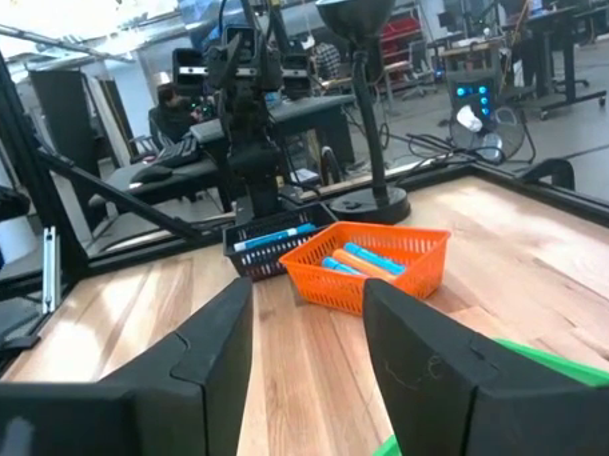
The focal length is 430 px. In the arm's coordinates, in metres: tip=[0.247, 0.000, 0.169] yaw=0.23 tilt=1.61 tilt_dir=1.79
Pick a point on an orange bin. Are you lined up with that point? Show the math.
Orange bin: pixel (406, 244)
Spot straight below the gripper: below the image
Error right in the image ~ 0.112 m
Error up in the image ~ 0.347 m
Image right, in the arm's axes = (cos(yaw), sin(yaw)) = (cos(0.23), sin(0.23)) = (0.974, 0.228)
Image up, in the arm's axes = (-sin(yaw), cos(yaw)) = (-0.228, 0.974)
Move = error right * image right + error up * image up = 0.112 * (0.974, 0.228) + 0.347 * (-0.228, 0.974) = (0.030, 0.364) m
New position = tip + move = (0.247, 0.000) + (0.030, 0.364) = (0.277, 0.364) m
Distance to move = sqrt(0.030**2 + 0.364**2) = 0.365 m
Lined up (within 0.02 m)? 0.365 >= 0.02, so no
